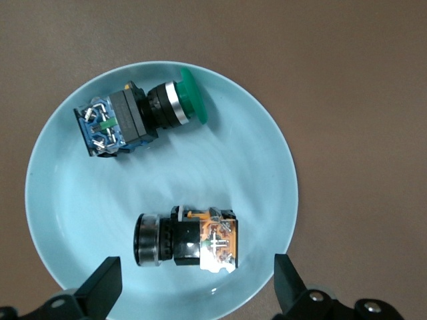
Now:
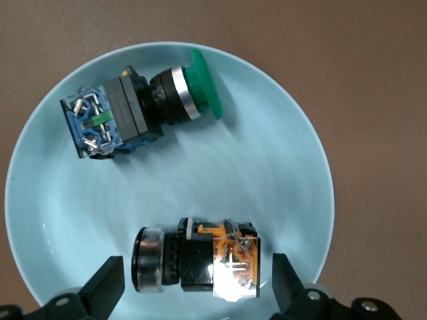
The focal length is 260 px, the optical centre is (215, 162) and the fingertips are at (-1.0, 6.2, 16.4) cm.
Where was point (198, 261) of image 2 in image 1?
[187, 239]
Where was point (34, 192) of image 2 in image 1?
[49, 185]
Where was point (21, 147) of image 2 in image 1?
[38, 147]
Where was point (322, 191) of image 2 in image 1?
[289, 184]
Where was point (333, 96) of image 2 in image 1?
[298, 104]
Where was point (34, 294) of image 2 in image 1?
[51, 273]
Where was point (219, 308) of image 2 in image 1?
[205, 281]
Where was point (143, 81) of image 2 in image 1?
[141, 93]
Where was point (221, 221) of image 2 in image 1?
[207, 208]
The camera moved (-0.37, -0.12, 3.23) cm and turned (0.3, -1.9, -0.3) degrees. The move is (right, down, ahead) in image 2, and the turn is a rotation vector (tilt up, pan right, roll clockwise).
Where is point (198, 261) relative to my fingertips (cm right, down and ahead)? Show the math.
Same point in image 1: (187, 239)
Lens distortion: small
With the camera's turn undone = (187, 239) rotated by (-0.3, 1.9, 0.3) degrees = (195, 240)
Parallax in y = 240 - 261 = -21 px
Pixels from centre = 240 - 162 = 78 px
Depth = (focal length * move down - pixels from centre * move ahead) / parallax = (260 * (-0.12) - 78 * 3.23) / (-21) = (-31.2 - 251.94) / (-21) = -283.14 / (-21) = 13.5 cm
Right of the camera = (x - centre x) * depth / focal length = (198 - 215) * 13.5 / 260 = -0.9 cm
Down from the camera = (y - centre y) * depth / focal length = (261 - 162) * 13.5 / 260 = 5.1 cm
Offset = (right, down, depth) - fingertips = (-0.9, 5.1, 13.5) - (-1.0, 6.2, 16.4) = (0.1, -1.1, -2.9) cm
If I closed now, would that point be between the fingertips? maybe
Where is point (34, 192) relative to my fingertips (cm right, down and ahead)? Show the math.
Same point in image 1: (49, 185)
Lens distortion: small
With the camera's turn undone = (49, 185) rotated by (-0.3, 1.9, 0.3) degrees = (61, 185)
Parallax in x = 61 - 34 = 27 px
Pixels from centre = 61 - 215 = -154 px
Depth = (focal length * move right - pixels from centre * move ahead) / parallax = (260 * (-0.37) - (-154) * 3.23) / 27 = (-96.2 - (-497.42)) / 27 = 401.22 / 27 = 14.9 cm
Right of the camera = (x - centre x) * depth / focal length = (34 - 215) * 14.9 / 260 = -10.4 cm
Down from the camera = (y - centre y) * depth / focal length = (192 - 162) * 14.9 / 260 = 1.7 cm
Offset = (right, down, depth) - fingertips = (-10.4, 1.7, 14.9) - (-1.0, 6.2, 16.4) = (-9.4, -4.5, -1.5) cm
If I closed now, would that point be between the fingertips? no
